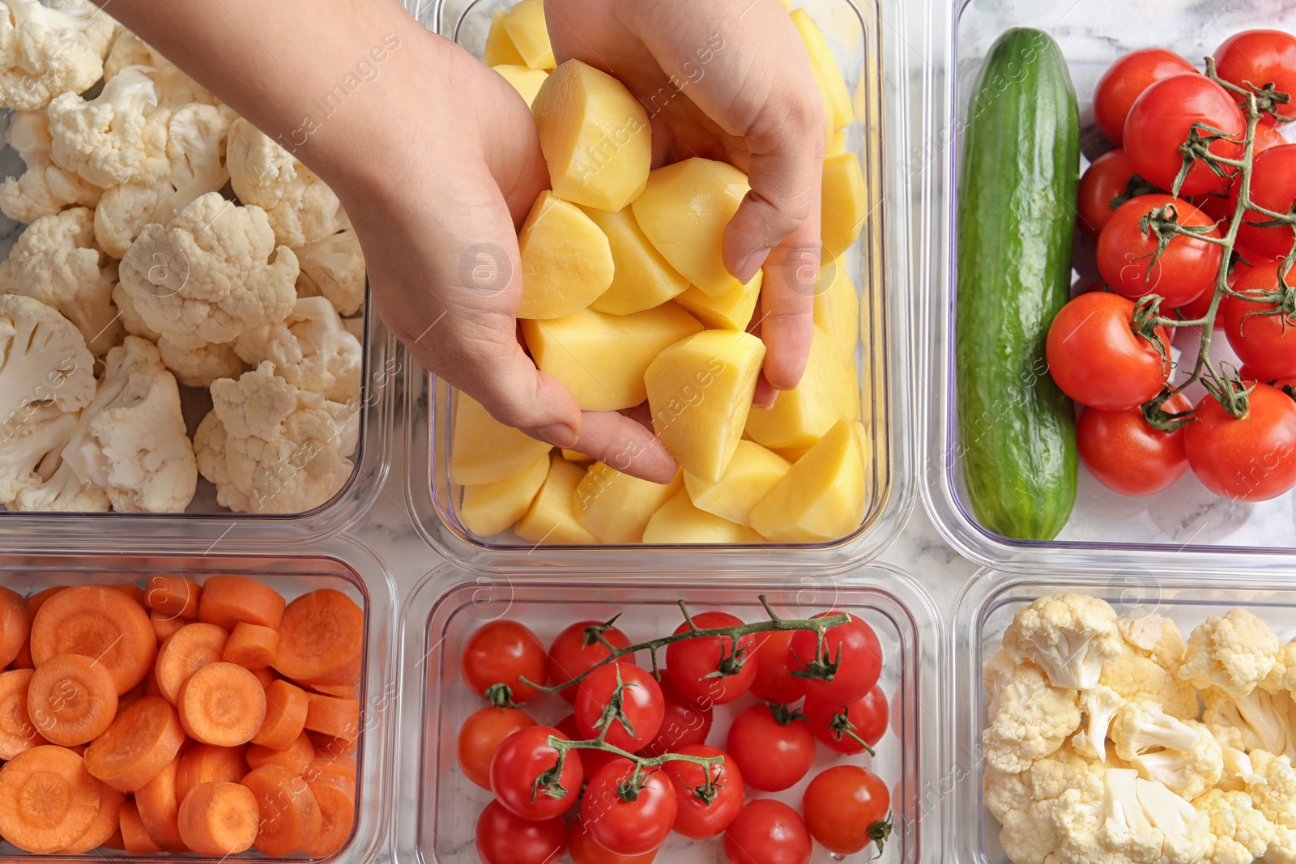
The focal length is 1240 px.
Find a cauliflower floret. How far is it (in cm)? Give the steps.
Location: (209, 274)
Opposite edges: (122, 284), (296, 265)
Span in the image = sqrt((296 - 122)^2 + (284 - 265)^2) = 175 px
Real span: about 6.2 cm
Depth = focal length * real span / span in the image = 1240 * 6.2 / 175 = 43.9 cm
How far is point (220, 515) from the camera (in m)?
0.461
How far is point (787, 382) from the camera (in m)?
0.429
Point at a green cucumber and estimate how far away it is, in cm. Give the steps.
Location: (1017, 285)
Opposite edges: (1014, 538), (1021, 28)
Span in the image = sqrt((1021 - 1014)^2 + (538 - 28)^2) = 510 px
Real span: about 19.2 cm
Depth = focal length * real span / span in the image = 1240 * 19.2 / 510 = 46.7 cm
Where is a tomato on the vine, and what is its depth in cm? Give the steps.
Location: (1105, 354)
Opposite edges: (1058, 313), (1153, 395)
Span in the image = sqrt((1153 - 1058)^2 + (395 - 313)^2) = 125 px
Real span: about 4.5 cm
Depth = focal length * real span / span in the image = 1240 * 4.5 / 125 = 44.6 cm
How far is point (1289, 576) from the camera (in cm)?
46.6
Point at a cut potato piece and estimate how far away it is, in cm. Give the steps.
Location: (606, 352)
Opposite edges: (535, 363), (701, 326)
Span in the image = sqrt((701 - 535)^2 + (363 - 326)^2) = 170 px
Real span: about 5.8 cm
Depth = focal length * real span / span in the image = 1240 * 5.8 / 170 = 42.3 cm
